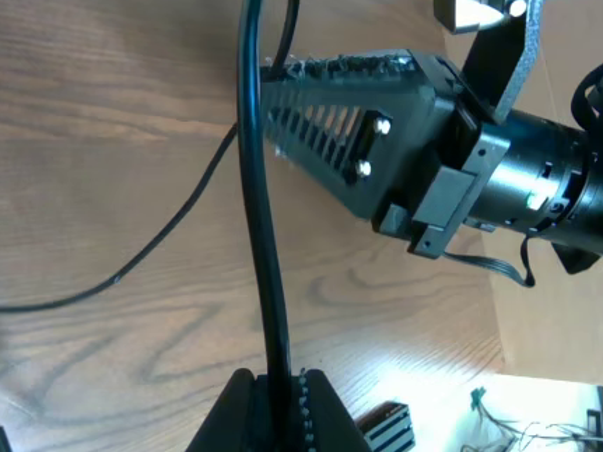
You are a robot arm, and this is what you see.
- closer: point (x=3, y=87) or point (x=218, y=135): point (x=3, y=87)
- closer: point (x=178, y=191) or point (x=256, y=445): point (x=256, y=445)
- d(point (x=218, y=135), point (x=378, y=364)) (centimetres): 38.7
- point (x=378, y=364) depth estimate (centimetres): 64.9
